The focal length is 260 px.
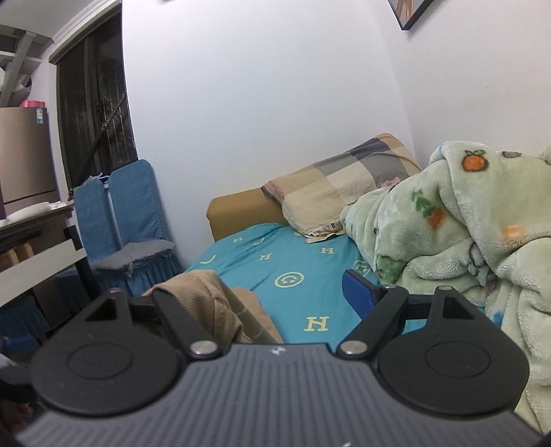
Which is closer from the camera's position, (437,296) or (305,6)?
(437,296)

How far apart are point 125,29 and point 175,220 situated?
143.1 cm

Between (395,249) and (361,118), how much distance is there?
0.951 metres

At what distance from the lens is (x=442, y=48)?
2.079ft

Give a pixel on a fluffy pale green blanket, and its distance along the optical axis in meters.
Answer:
[458,237], 0.366 meters

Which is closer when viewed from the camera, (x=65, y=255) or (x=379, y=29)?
(x=65, y=255)

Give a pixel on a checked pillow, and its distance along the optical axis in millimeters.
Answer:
(341, 193), 977 millimeters

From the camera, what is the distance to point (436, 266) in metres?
0.378

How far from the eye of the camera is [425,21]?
642mm

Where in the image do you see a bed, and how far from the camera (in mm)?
(296, 272), 667 mm

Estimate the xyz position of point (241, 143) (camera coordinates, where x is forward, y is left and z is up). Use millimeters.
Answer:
(1282, 197, 358)

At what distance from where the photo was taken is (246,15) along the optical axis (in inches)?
44.56

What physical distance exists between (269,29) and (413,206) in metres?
1.267

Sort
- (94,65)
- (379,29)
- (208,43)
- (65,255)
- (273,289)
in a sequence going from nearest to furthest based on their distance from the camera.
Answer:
(273,289), (65,255), (379,29), (208,43), (94,65)

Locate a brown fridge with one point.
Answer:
(24,155)

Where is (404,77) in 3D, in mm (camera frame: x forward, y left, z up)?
(1022, -611, 663)

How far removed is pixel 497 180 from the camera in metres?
0.279

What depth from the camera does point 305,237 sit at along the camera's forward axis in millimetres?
928

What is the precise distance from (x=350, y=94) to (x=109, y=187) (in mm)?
1528

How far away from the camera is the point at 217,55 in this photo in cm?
120.0

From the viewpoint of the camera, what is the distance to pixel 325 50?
1136mm
